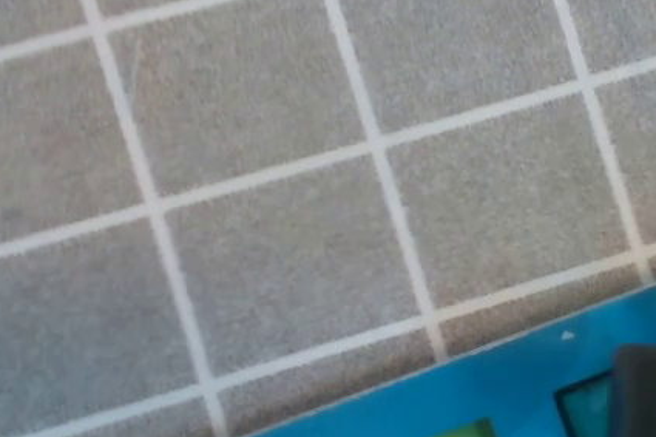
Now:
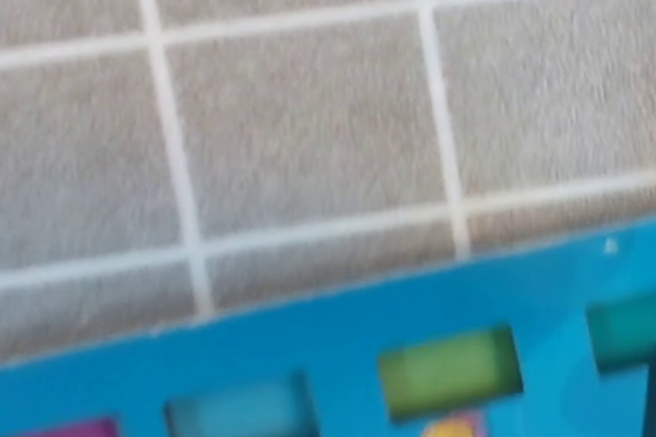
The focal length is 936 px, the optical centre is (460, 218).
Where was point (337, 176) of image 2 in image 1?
[322, 303]
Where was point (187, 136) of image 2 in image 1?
[190, 287]
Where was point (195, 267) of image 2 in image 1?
[209, 402]
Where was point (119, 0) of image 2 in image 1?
[119, 181]
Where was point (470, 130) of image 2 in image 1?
[430, 246]
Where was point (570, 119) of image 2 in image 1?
[515, 225]
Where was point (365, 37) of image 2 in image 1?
[331, 181]
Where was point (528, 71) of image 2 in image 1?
[474, 189]
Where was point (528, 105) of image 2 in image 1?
[478, 218]
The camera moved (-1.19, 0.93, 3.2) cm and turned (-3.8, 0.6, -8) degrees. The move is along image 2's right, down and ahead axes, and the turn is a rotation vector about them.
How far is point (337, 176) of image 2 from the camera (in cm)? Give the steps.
Same point in image 1: (322, 303)
Lens distortion: small
Corrected for the turn = (322, 303) rotated by (3.8, -0.6, 8) degrees = (306, 220)
Shift in y = 220 - 176 = 44 px
Pixels from centre = 220 - 218 = 2 px
Depth = (focal length × move down - pixels from centre × move ahead) / shift = (936 × 0.93 - 2 × 3.2) / 44 = (870.48 - 6.4) / 44 = 864.08 / 44 = 19.6 cm
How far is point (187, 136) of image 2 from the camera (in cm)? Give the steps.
Same point in image 1: (190, 287)
Lens distortion: small
Corrected for the turn = (190, 287) rotated by (3.8, -0.6, 8) degrees = (177, 186)
Shift in y = 186 - 136 = 50 px
Pixels from centre = 186 - 218 = -32 px
Depth = (focal length × move down - pixels from centre × move ahead) / shift = (936 × 0.93 - (-32) × 3.2) / 50 = (870.48 - (-102.4)) / 50 = 972.88 / 50 = 19.5 cm
